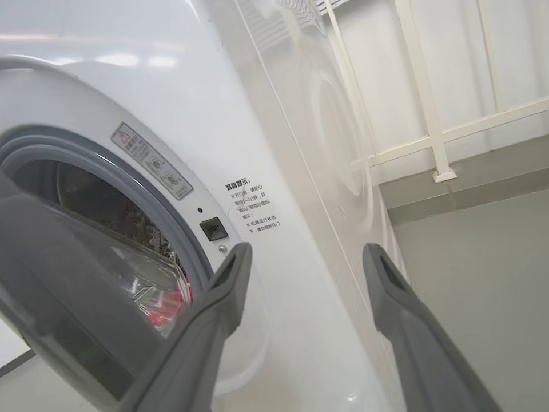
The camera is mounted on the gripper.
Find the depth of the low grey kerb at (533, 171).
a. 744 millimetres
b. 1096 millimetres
a.

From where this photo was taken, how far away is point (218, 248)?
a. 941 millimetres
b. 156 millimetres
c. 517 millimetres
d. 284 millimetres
d.

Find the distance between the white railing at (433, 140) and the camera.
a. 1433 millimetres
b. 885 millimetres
b.

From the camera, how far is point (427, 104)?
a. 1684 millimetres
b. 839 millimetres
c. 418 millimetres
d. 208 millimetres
b.

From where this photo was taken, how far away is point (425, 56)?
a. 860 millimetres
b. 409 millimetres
a.

